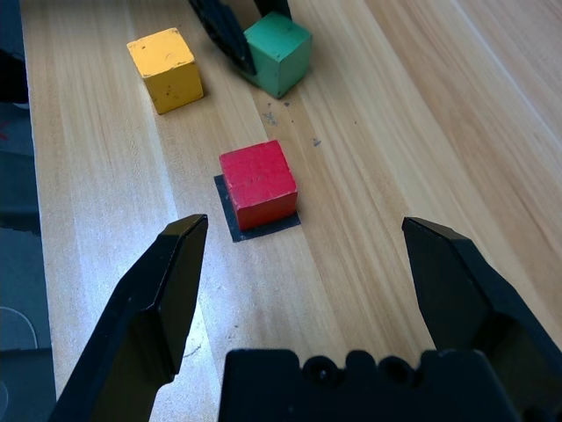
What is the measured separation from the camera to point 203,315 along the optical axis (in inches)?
8.68

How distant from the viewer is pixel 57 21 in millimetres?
314

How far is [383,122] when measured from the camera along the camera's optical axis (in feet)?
0.944

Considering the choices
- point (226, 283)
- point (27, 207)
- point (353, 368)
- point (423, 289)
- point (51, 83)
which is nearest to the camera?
point (353, 368)

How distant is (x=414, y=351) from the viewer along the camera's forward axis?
21.7 cm

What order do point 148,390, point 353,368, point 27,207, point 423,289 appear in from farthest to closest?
1. point 27,207
2. point 423,289
3. point 148,390
4. point 353,368

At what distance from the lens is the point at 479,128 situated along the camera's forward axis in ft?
0.950

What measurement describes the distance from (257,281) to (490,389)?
18.1cm

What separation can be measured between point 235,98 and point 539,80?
0.911 feet

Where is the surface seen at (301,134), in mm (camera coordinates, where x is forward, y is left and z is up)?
(278, -20, 62)

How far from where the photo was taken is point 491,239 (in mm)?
250

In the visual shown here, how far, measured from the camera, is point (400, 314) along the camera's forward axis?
0.741 feet

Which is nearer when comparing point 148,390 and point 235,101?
point 148,390

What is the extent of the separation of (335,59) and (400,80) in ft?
0.201

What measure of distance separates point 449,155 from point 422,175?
32 millimetres

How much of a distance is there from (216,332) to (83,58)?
0.853 feet

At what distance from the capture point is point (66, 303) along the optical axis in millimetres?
217

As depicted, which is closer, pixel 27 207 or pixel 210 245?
pixel 210 245

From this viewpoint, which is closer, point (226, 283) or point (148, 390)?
point (148, 390)

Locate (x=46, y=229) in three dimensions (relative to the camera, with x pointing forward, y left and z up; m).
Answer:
(0.236, 0.158, -0.012)

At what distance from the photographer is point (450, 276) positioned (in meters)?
0.097

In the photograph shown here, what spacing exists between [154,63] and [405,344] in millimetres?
260

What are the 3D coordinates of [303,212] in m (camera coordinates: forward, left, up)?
(0.252, -0.020, -0.001)
